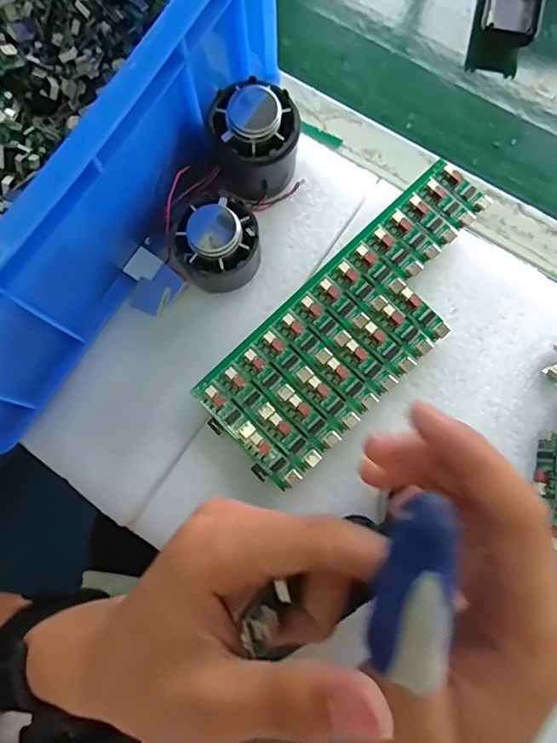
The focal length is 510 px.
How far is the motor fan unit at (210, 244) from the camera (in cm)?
31.4
